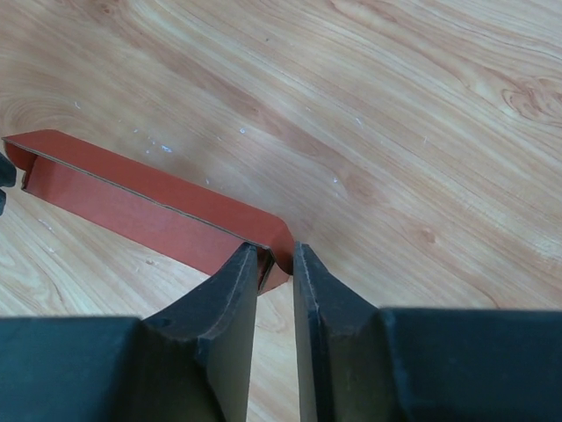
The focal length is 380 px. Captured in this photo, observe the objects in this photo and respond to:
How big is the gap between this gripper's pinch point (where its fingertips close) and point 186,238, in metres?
0.03

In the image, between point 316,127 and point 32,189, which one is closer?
point 32,189

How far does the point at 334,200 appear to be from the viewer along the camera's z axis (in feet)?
0.76

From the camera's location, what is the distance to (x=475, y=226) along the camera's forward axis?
219 mm

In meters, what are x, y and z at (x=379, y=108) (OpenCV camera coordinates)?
(0.062, -0.064, 0.236)

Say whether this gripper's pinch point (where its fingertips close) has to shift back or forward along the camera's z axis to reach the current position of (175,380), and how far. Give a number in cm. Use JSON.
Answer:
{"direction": "back", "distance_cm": 10.2}

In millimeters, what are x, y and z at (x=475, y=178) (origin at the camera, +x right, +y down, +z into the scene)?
(114, -19, 222)

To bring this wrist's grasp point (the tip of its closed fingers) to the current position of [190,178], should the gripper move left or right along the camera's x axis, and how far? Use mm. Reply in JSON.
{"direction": "left", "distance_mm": 52}

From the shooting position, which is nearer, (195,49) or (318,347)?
(318,347)

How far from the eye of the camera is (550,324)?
0.03m

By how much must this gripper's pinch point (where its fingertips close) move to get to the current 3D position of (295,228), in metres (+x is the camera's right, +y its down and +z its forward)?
(0.017, -0.007, 0.085)

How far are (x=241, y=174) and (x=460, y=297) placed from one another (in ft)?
0.49

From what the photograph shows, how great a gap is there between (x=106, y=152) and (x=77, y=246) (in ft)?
0.39

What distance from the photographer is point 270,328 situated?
229 millimetres

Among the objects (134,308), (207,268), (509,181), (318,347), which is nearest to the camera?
(318,347)

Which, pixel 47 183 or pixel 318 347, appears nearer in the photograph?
pixel 318 347

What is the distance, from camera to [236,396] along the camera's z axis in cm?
8.6

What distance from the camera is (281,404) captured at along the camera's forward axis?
0.22m

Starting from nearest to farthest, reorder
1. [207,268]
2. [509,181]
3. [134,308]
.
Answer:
[207,268]
[509,181]
[134,308]

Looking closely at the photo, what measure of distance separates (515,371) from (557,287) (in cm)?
22.4

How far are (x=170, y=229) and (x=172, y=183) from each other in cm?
1.9

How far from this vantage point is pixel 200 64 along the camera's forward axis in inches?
10.12

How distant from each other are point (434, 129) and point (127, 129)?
0.20 m

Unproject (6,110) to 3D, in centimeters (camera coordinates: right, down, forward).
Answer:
(-20.6, -7.6, 27.6)

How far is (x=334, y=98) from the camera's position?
0.24 m

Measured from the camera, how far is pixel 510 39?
0.751 feet
